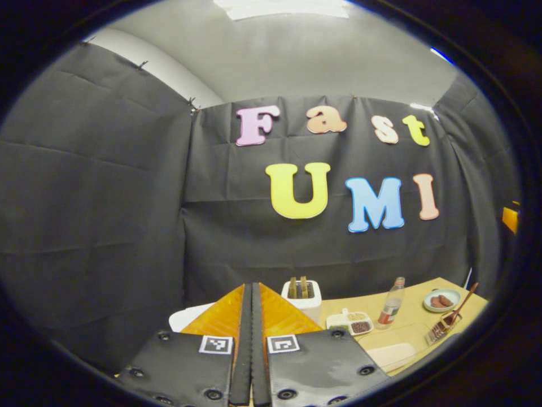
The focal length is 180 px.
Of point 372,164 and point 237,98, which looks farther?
point 237,98

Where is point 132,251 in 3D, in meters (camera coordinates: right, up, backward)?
(-0.640, -0.256, -0.629)

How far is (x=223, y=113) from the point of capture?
1.11 metres

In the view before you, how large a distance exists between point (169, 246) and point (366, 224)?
1097 mm

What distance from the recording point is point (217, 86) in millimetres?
2263

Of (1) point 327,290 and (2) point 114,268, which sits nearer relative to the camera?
(2) point 114,268

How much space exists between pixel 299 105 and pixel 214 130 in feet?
2.00

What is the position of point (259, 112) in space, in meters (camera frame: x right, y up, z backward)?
(-0.058, 0.693, -1.062)

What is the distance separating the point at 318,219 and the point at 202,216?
2.060 ft

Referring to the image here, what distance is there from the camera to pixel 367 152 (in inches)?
36.08

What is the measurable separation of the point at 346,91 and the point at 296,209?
8.674 ft

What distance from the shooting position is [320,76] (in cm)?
189.7

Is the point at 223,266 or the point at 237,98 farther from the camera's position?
the point at 237,98

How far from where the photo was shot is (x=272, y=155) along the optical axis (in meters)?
0.99

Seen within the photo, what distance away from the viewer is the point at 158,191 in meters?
0.85

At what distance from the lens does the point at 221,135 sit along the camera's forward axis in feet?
3.51

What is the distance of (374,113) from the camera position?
3.130 ft
